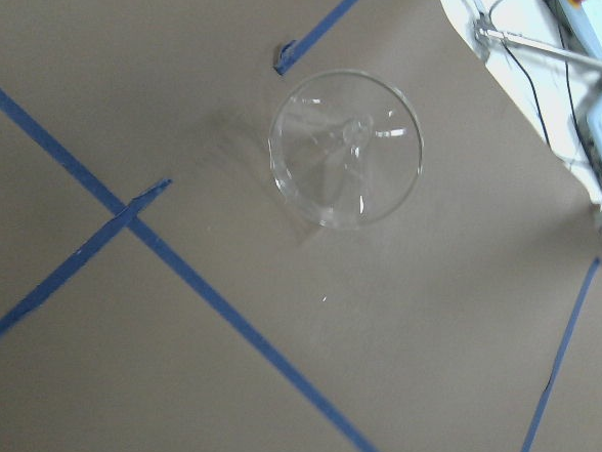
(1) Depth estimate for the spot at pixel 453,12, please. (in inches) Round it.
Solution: About 28 inches.
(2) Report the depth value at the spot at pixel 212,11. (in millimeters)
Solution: It's 387 millimeters away.
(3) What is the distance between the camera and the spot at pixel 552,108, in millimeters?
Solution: Maybe 785 millimeters.
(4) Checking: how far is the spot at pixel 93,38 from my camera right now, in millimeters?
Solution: I'd estimate 335 millimeters.
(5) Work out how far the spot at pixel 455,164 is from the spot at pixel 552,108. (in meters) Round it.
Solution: 0.42 meters
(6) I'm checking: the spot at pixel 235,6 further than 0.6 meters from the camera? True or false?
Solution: false
